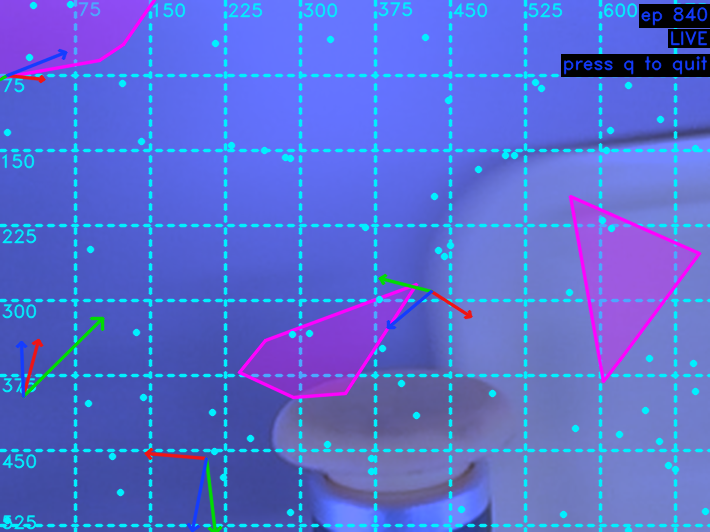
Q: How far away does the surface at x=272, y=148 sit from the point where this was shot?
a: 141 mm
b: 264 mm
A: b
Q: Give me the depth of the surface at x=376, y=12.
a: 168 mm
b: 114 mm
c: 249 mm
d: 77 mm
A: c
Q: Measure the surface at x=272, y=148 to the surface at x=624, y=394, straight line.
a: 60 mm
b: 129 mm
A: b
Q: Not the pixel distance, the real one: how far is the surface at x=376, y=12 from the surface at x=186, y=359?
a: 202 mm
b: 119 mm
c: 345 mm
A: b
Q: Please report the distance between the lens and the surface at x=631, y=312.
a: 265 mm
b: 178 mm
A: a
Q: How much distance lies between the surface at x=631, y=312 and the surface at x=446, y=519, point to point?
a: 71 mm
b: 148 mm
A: b
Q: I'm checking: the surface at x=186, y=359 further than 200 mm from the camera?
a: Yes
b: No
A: a
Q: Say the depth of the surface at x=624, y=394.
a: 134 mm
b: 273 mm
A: b
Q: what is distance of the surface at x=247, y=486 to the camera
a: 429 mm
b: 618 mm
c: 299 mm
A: c
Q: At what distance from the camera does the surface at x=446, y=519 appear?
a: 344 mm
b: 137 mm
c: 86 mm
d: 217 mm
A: b
